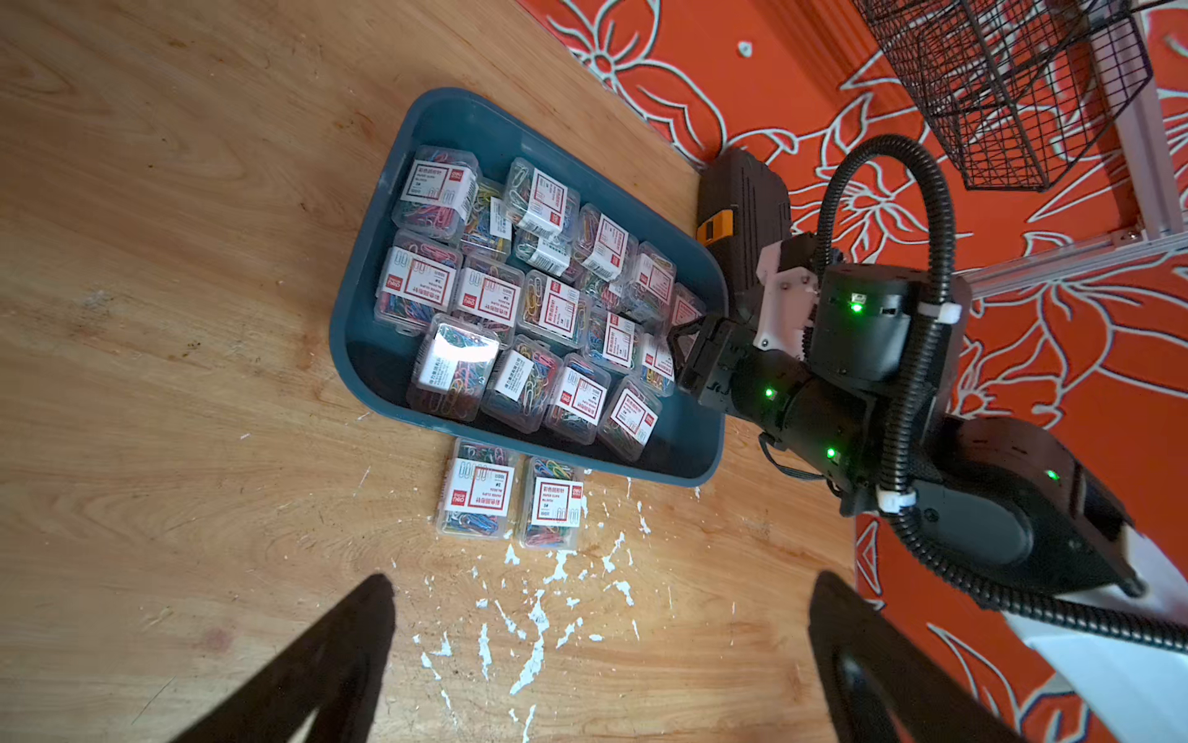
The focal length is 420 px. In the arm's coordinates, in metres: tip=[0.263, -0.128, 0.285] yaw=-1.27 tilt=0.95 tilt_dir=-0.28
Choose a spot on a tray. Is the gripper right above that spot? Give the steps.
Tray: pixel (451, 117)
Where the gripper would land: (375, 523)
Error right in the image ≈ 0.006 m
Error up in the image ≈ 0.293 m
Image right, in the arm's axes = (cos(yaw), sin(yaw)) = (cos(-1.27), sin(-1.27)) = (0.296, -0.955)
Image up, in the arm's axes = (-sin(yaw), cos(yaw)) = (0.955, 0.296)
Move = error right · image right + error up · image up = 0.006 · (0.296, -0.955) + 0.293 · (0.955, 0.296) = (0.282, 0.081) m
New position = tip + move = (0.263, -0.128) + (0.282, 0.081) = (0.545, -0.047) m
Length of the move = √(0.282² + 0.081²) = 0.293 m
Lined up (within 0.02 m)? 0.293 ≥ 0.02, so no
